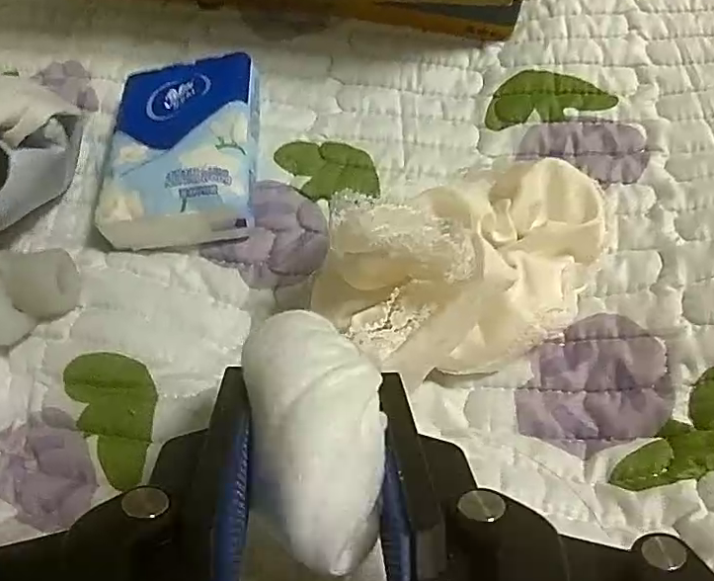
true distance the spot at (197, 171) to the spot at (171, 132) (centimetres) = 2.3
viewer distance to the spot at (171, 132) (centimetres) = 19.5
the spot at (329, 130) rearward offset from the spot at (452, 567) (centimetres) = 14.9
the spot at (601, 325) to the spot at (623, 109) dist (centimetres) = 8.9
